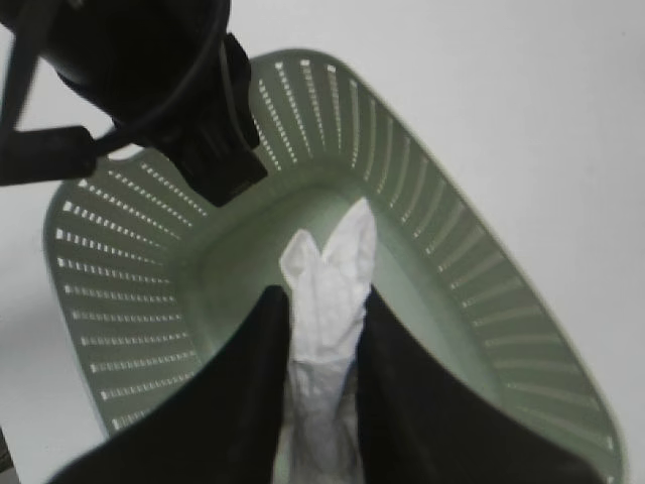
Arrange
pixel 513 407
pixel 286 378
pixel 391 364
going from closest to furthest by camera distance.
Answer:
pixel 391 364, pixel 286 378, pixel 513 407

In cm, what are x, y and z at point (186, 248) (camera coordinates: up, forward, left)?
(-1.5, 30.4, 8.5)

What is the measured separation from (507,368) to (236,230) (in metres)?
0.174

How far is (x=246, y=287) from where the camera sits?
299mm

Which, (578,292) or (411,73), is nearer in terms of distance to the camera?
(578,292)

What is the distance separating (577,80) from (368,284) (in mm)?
278

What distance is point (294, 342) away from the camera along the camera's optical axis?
0.337ft

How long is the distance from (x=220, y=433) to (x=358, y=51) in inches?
12.88

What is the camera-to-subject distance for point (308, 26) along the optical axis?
36.8 cm

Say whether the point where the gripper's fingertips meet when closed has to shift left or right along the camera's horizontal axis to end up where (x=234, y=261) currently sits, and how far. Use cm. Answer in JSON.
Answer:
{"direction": "left", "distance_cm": 5.5}

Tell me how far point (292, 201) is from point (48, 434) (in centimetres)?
20.0

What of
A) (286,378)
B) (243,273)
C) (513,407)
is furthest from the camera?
(243,273)

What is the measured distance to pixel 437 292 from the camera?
0.923ft

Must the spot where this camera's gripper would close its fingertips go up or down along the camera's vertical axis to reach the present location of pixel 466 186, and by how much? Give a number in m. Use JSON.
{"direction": "up", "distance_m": 0.049}

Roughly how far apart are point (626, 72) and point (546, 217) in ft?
0.367

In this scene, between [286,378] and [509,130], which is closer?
[286,378]

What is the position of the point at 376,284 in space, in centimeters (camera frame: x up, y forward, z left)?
(-3.6, 28.9, -3.0)

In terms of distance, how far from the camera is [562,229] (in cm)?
29.0

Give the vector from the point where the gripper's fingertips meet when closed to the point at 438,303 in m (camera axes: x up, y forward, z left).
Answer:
(-0.019, 0.159, -0.066)

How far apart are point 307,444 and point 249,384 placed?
3.6 centimetres

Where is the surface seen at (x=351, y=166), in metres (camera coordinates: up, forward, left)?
(0.035, 0.301, -0.016)

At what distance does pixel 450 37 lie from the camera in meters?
0.344

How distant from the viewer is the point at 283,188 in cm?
31.1

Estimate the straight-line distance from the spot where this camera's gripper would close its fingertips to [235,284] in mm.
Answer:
188

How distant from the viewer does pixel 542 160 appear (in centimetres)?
30.6

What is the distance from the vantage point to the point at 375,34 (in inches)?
14.00

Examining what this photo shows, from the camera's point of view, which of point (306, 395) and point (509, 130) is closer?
point (306, 395)
